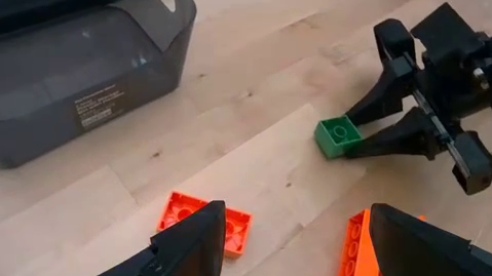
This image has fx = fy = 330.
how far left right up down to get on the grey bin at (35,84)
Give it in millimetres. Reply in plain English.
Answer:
213 millimetres left and 22 millimetres up.
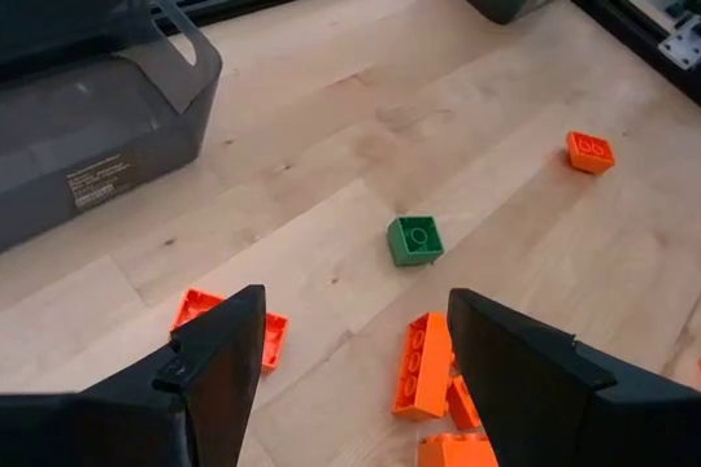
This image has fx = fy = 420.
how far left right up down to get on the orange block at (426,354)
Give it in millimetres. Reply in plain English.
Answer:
59 millimetres right and 105 millimetres down.
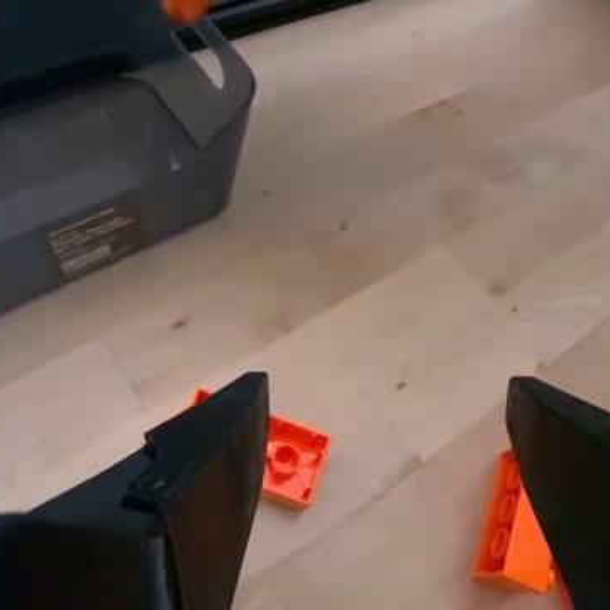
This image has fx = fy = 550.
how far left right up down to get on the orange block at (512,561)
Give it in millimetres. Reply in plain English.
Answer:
65 millimetres right and 124 millimetres down.
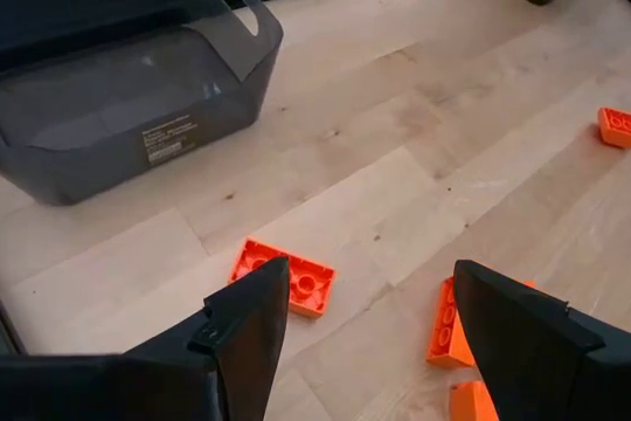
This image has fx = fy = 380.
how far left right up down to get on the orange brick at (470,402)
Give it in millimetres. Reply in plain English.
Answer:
76 millimetres right and 140 millimetres down.
